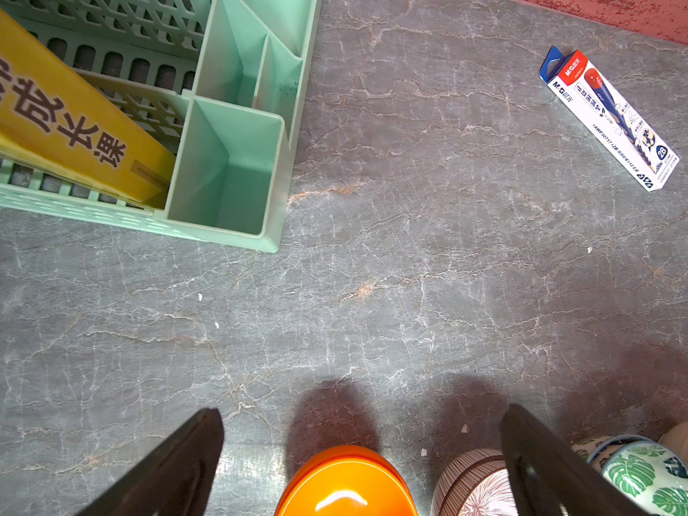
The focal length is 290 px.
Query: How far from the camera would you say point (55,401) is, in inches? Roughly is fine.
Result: The depth is 10in.
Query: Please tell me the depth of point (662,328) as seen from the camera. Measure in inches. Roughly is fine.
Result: The camera is 13in from point (662,328).
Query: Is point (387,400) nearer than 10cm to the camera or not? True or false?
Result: False
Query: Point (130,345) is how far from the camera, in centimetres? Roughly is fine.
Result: 27cm, roughly.
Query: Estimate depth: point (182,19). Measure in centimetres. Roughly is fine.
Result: About 25cm from the camera.
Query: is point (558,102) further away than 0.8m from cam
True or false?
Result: False
